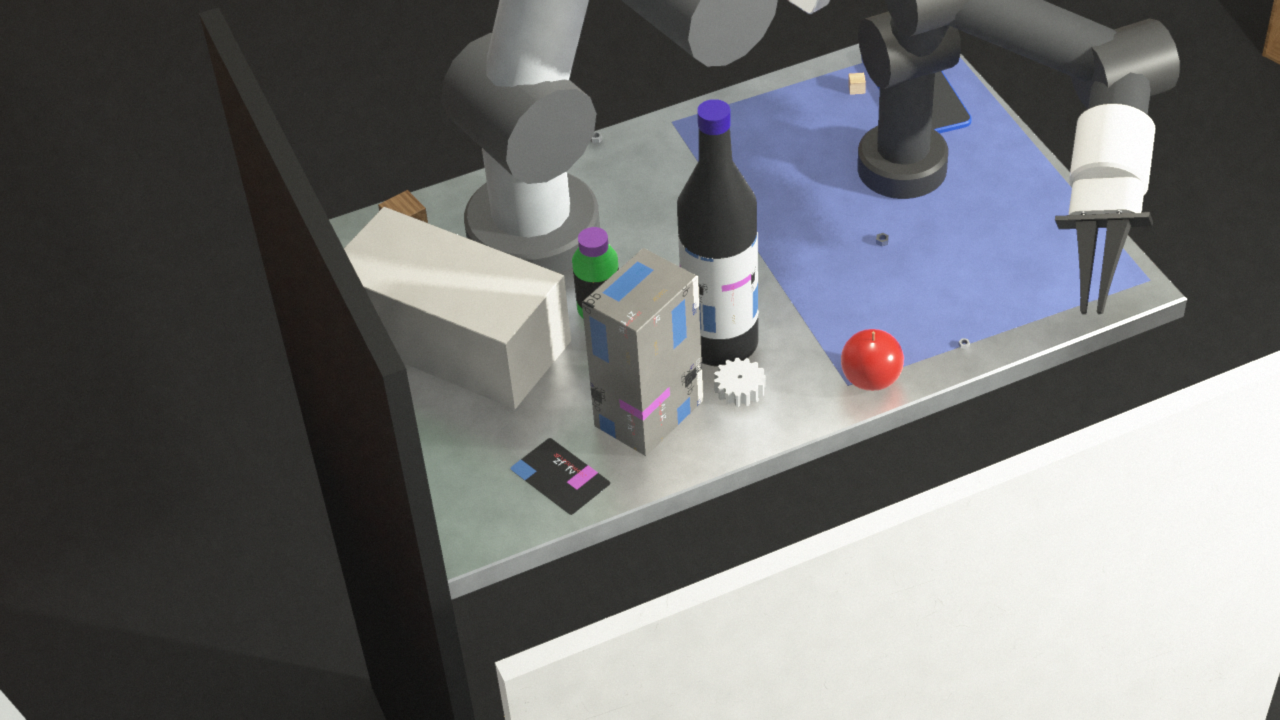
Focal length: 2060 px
the card at (560,476) depth (m) = 1.97
the bottle at (720,242) depth (m) = 1.93
the box at (644,350) depth (m) = 1.88
the block at (856,83) depth (m) = 2.32
the spot at (519,290) depth (m) = 2.01
